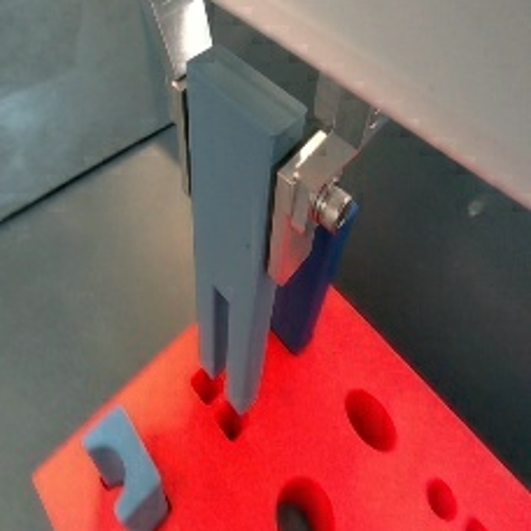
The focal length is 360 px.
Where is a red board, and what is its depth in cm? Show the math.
Pixel: (392, 485)
Endpoints: (71, 439), (476, 439)
Span in pixels = 476 - 71 = 405 px
True span ≈ 26.8 cm
Distance = focal length * true span / span in pixels = 360 * 26.8 / 405 = 23.8 cm
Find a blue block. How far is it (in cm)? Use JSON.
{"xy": [243, 124], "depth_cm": 11.1}
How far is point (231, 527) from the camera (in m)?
0.21
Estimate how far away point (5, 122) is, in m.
0.37
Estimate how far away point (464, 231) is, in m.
0.26
